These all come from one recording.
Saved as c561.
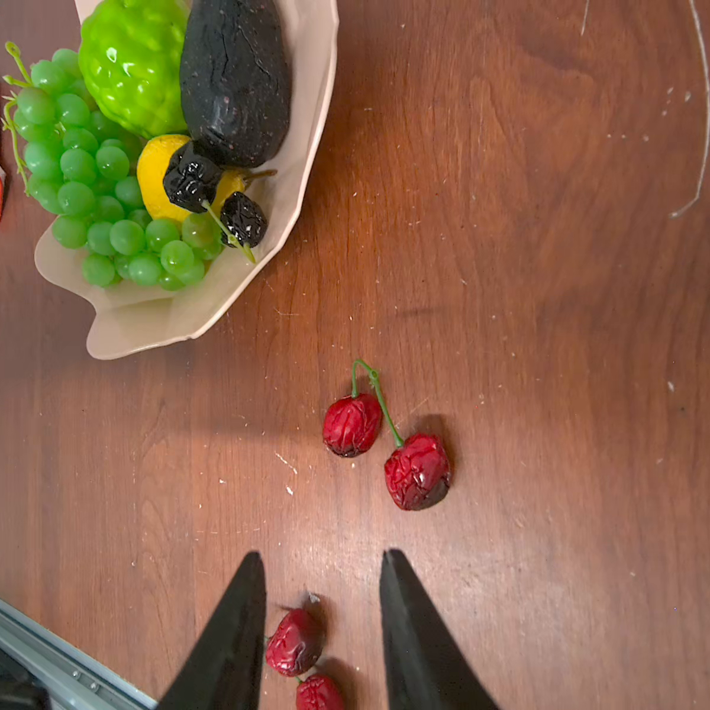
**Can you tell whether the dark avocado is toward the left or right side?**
left

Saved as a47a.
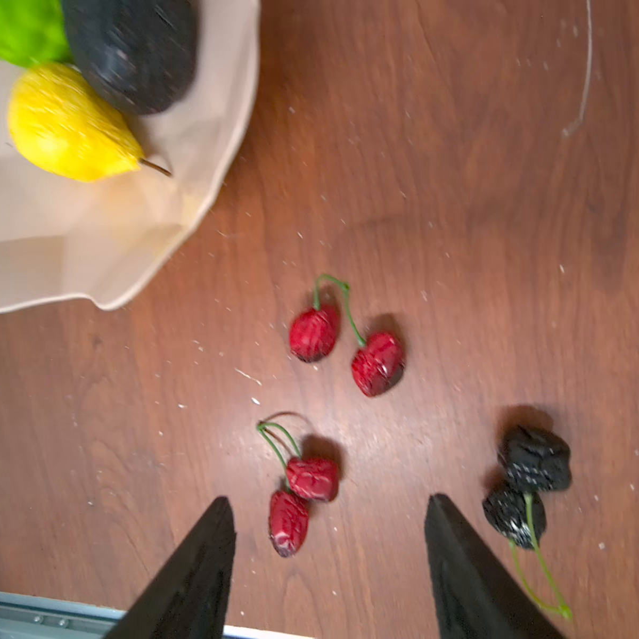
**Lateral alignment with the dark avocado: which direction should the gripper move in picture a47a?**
left

